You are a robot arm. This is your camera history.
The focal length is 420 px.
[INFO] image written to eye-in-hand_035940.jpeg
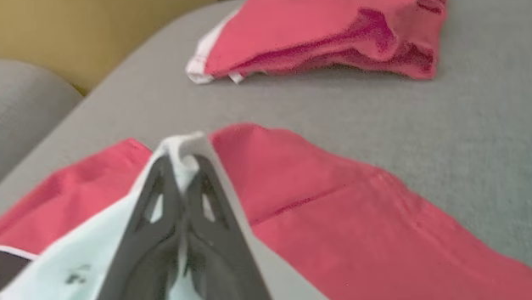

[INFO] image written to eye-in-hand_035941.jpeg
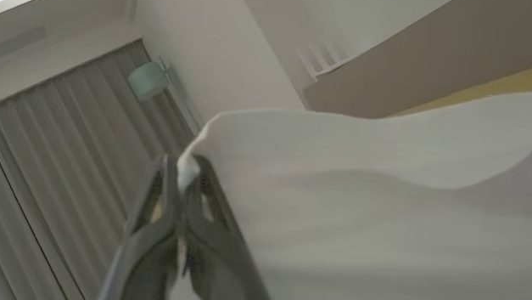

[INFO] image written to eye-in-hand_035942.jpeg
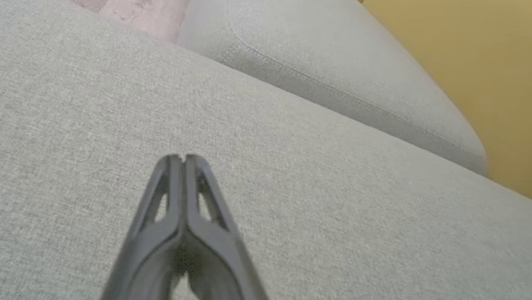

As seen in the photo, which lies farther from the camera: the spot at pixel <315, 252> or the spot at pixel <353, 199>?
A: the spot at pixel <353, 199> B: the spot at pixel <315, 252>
A
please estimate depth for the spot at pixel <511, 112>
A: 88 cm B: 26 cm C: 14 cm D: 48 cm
A
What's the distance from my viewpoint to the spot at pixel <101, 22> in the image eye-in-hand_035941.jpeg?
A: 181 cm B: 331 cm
B
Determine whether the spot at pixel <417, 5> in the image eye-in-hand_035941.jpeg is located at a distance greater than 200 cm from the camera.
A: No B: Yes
A
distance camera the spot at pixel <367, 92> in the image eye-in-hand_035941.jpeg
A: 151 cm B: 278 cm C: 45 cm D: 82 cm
A
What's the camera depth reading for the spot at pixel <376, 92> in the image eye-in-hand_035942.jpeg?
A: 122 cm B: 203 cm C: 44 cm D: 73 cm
D
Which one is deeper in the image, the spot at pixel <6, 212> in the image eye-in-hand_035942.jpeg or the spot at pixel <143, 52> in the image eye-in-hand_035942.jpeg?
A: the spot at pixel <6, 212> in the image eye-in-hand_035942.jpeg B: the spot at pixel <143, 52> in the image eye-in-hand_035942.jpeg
B
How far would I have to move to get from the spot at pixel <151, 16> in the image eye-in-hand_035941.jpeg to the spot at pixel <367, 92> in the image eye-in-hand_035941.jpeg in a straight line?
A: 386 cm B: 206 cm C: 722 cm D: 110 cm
B
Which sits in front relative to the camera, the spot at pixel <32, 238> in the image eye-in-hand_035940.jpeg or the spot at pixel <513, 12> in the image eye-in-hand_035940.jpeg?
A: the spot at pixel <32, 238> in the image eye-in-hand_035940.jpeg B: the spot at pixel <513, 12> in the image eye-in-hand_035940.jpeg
A
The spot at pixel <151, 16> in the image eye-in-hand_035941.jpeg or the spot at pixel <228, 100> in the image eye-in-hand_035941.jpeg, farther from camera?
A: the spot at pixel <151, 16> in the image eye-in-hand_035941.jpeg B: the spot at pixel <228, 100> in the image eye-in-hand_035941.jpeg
A
